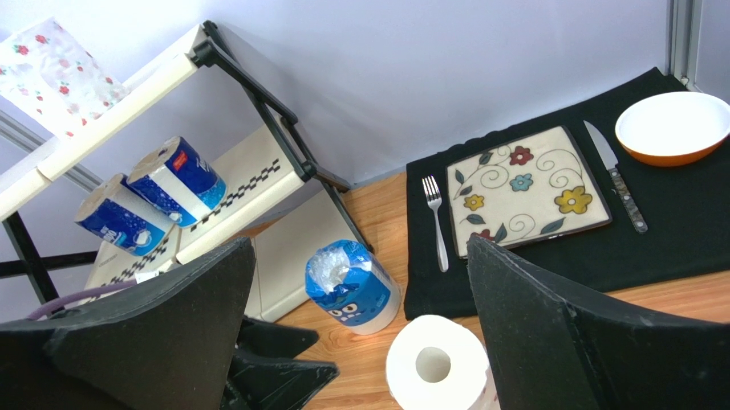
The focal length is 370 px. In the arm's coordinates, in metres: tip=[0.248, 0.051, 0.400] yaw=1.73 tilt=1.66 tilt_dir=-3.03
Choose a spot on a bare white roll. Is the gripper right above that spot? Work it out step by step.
Bare white roll: pixel (442, 343)
Spot straight below the gripper: below the picture
Gap right in the picture ≈ -0.056 m
Gap up in the picture ≈ 0.081 m
Picture right, in the arm's axes = (cos(yaw), sin(yaw)) = (cos(1.73), sin(1.73)) = (-0.159, 0.987)
Picture up, in the arm's axes = (-sin(yaw), cos(yaw)) = (-0.987, -0.159)
Move = gap right × picture right + gap up × picture up = -0.056 × (-0.159, 0.987) + 0.081 × (-0.987, -0.159) = (-0.071, -0.068) m
Target = tip + move = (0.248, 0.051) + (-0.071, -0.068) = (0.177, -0.017) m
Length of the move = √((-0.071)² + (-0.068)²) = 0.098 m
Lined up (within 0.02 m)? 0.098 ≥ 0.02, so no
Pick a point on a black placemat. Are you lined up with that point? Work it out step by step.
Black placemat: pixel (609, 258)
Spot straight below the gripper: below the picture
Gap right in the picture ≈ 0.144 m
Gap up in the picture ≈ 0.184 m
Picture right, in the arm's axes = (cos(yaw), sin(yaw)) = (cos(1.73), sin(1.73)) = (-0.159, 0.987)
Picture up, in the arm's axes = (-sin(yaw), cos(yaw)) = (-0.987, -0.159)
Move = gap right × picture right + gap up × picture up = 0.144 × (-0.159, 0.987) + 0.184 × (-0.987, -0.159) = (-0.205, 0.113) m
Target = tip + move = (0.248, 0.051) + (-0.205, 0.113) = (0.043, 0.164) m
Length of the move = √((-0.205)² + 0.113²) = 0.234 m
Lined up (within 0.02 m)? 0.234 ≥ 0.02, so no
